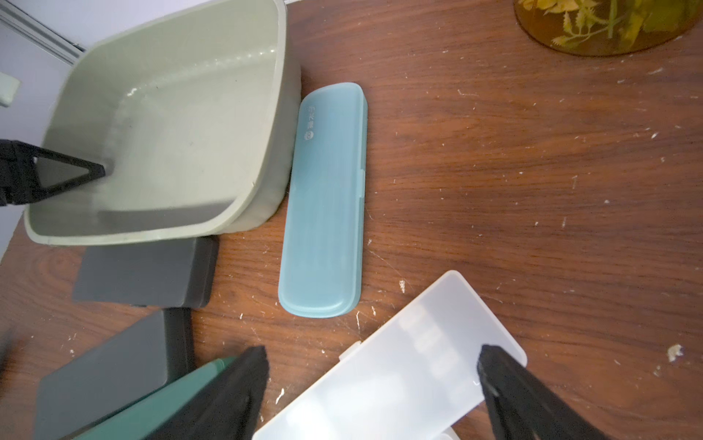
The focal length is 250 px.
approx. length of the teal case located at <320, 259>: 212 millimeters
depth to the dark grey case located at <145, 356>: 247 millimeters
